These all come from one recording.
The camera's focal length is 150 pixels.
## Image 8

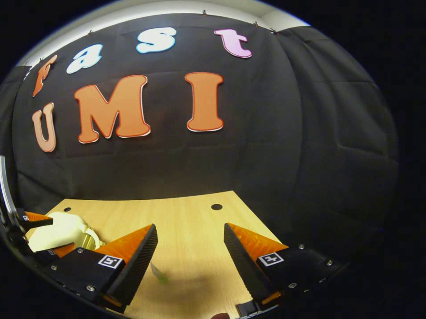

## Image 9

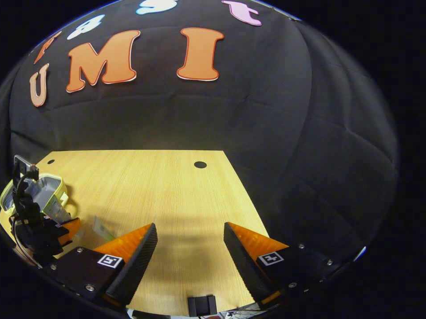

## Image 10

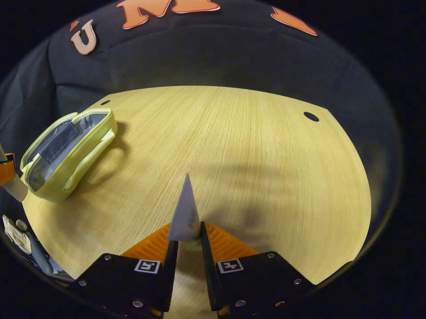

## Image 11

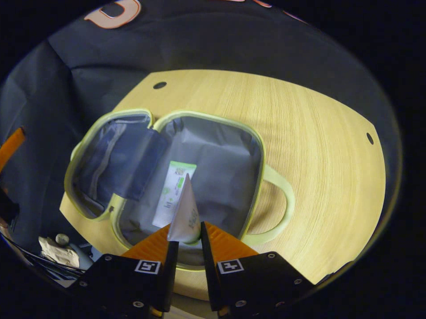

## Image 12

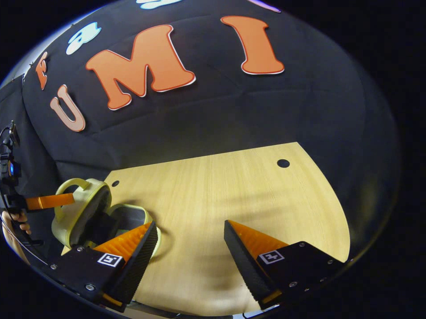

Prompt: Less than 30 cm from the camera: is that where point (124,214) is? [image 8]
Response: nope

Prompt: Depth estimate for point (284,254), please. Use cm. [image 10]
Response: 14.1 cm or so.

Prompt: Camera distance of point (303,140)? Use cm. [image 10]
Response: 29.3 cm from the camera.

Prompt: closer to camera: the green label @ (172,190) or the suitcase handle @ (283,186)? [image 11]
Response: The suitcase handle is nearer.

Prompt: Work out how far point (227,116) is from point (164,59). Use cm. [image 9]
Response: Approximately 39.4 cm.

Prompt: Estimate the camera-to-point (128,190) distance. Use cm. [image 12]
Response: It's roughly 60.0 cm from the lens.

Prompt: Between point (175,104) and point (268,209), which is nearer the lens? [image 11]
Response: Point (268,209) is closest.

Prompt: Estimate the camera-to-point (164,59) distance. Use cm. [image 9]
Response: Point (164,59) sits about 40.1 cm away.

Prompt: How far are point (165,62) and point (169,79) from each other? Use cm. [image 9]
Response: ~9.4 cm

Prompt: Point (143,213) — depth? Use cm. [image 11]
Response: Somewhere near 24.1 cm.

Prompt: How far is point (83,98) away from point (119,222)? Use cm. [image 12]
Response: Just about 64.4 cm.

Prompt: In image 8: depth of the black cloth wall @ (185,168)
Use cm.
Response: The black cloth wall @ (185,168) sits about 67.8 cm away.

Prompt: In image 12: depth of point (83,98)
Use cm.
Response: It's 37.8 cm away.

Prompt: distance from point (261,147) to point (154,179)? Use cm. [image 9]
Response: Looks like 55.9 cm.

